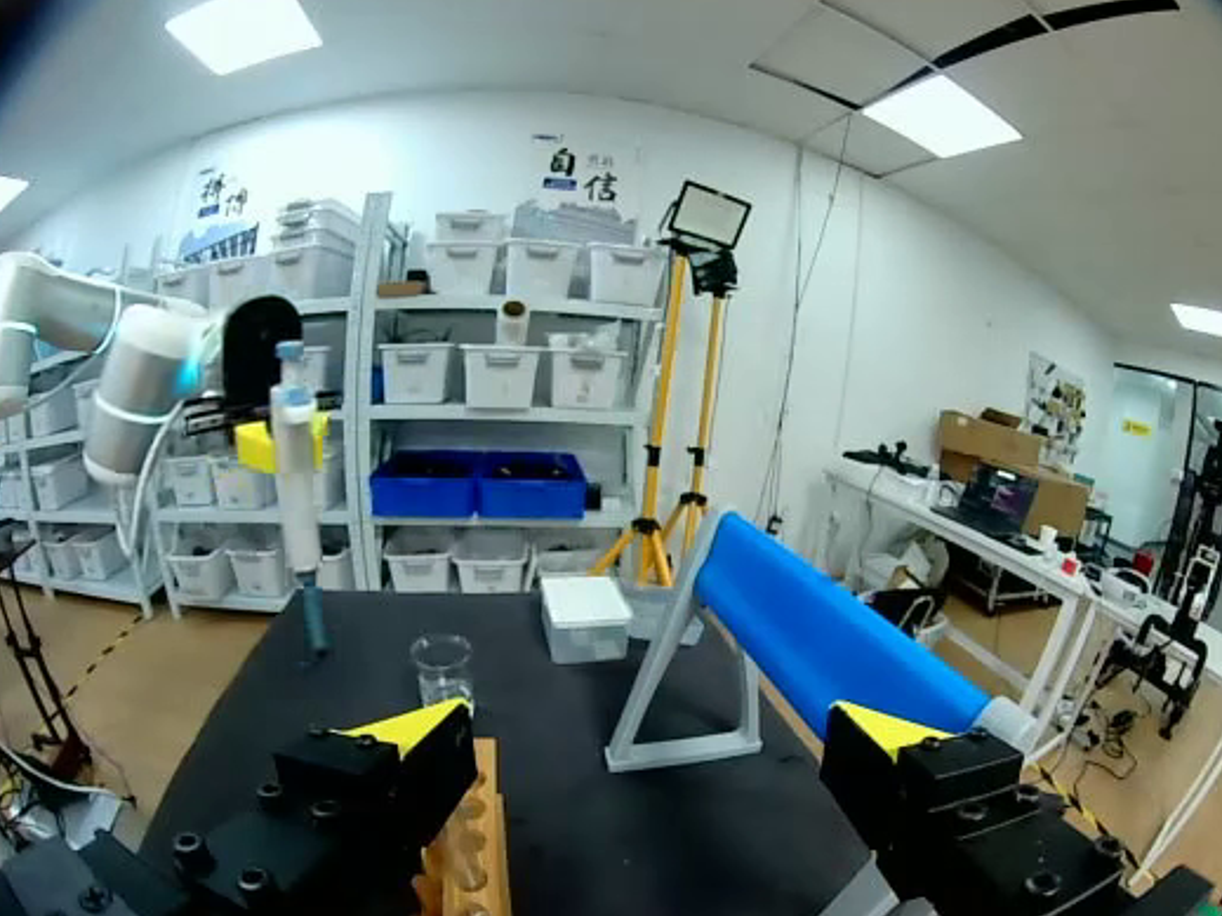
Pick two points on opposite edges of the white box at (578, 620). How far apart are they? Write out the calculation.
Actual size ≈ 11.0 cm
Edge pixels: (542, 620), (629, 620)
Size in the image = 629 - 542 = 87 px
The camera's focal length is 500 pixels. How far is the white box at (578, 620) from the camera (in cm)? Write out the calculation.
Distance = focal length · actual size / size in the image = 500 · 11.0 / 87 = 63.2 cm
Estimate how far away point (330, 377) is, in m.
1.631
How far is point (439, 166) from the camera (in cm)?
173.8
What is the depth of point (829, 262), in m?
2.392
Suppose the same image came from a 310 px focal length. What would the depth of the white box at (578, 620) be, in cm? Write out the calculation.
Distance = focal length · actual size / size in the image = 310 · 11.0 / 87 = 39.2 cm
